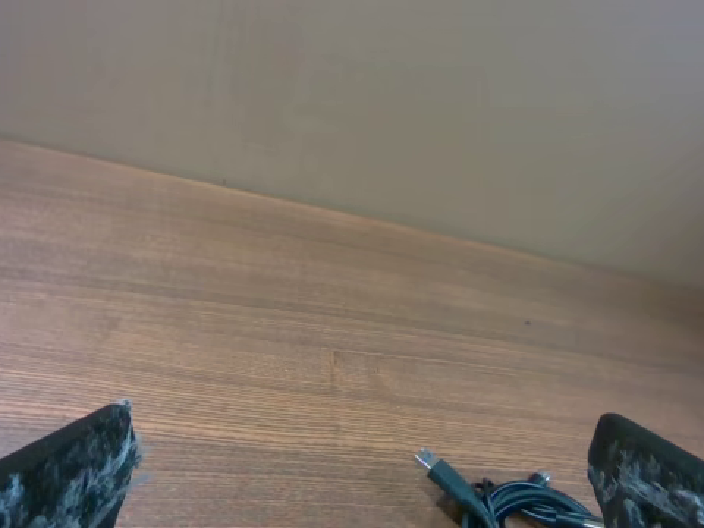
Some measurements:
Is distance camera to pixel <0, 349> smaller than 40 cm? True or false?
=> true
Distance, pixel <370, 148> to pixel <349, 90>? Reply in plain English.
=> Around 7.7 cm, point to point.
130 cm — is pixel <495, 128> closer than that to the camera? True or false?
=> true
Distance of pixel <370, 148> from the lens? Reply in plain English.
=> Looks like 60.6 cm.
